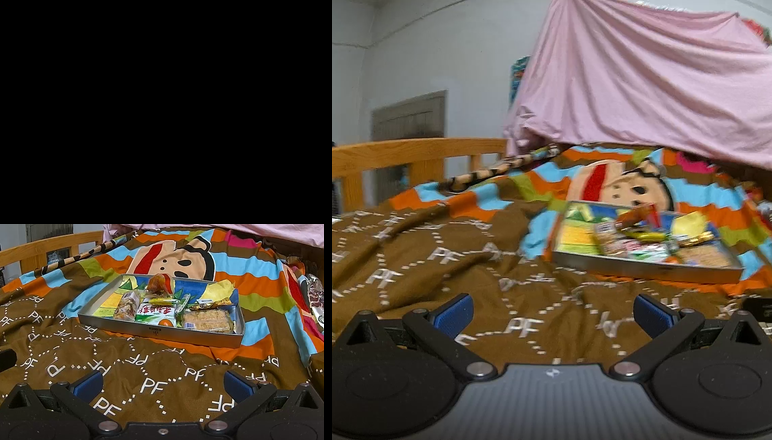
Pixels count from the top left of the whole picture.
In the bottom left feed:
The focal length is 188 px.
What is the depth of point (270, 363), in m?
0.242
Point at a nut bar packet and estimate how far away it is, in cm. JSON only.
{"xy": [126, 306], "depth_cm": 39.8}
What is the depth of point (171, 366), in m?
0.281
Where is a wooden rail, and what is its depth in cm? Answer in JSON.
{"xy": [35, 252], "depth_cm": 54.4}
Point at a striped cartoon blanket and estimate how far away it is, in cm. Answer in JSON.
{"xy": [236, 267], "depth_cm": 56.3}
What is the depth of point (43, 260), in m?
0.588
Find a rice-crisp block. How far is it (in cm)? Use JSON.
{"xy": [206, 320], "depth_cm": 37.7}
